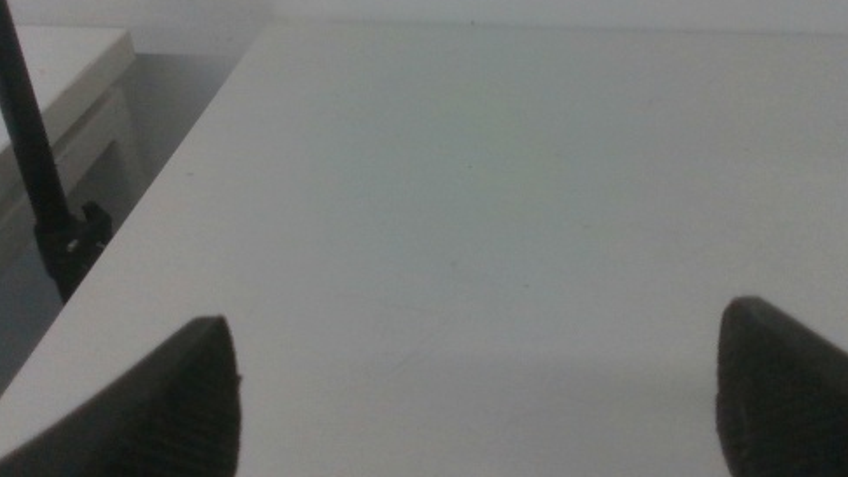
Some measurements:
Query: The thin black pole near (6,77), relative to the gripper: left side or right side?
Result: Left
Query: Along the gripper's forward direction, how far do the fingertips have left to the thin black pole near (6,77)? (in mm)
Result: 317 mm
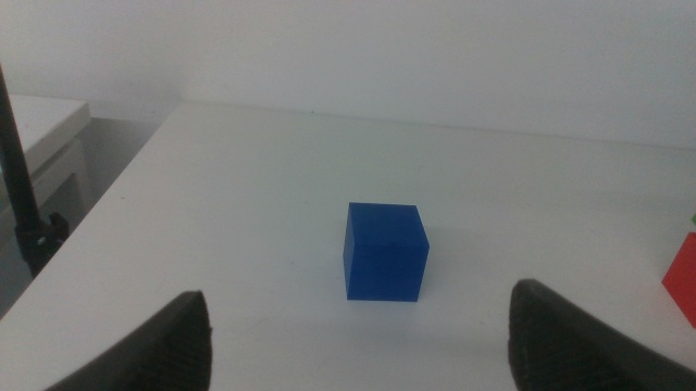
Query: The blue cube, relative to the gripper: left side or right side?
Result: Right
Query: Along the gripper's forward direction, how far do the fingertips have left to the blue cube? (in mm)
Result: 182 mm
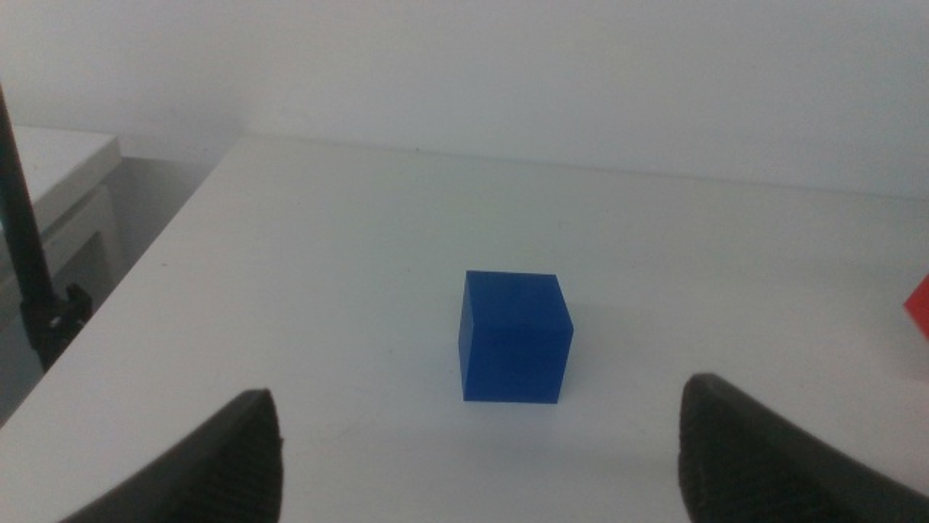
Query: The dark pole, relative to the gripper: left side or right side?
Result: Left
Query: Along the gripper's forward direction, how far do the fingertips have left to the dark pole? (in mm)
Result: 312 mm
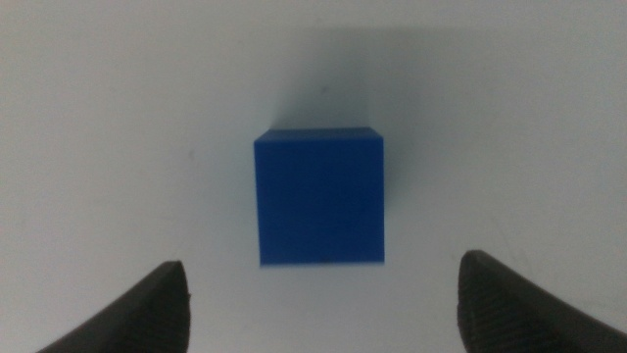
Query: Along the gripper's forward direction, how far do the fingertips have left to the blue cube? (in mm)
Result: 55 mm
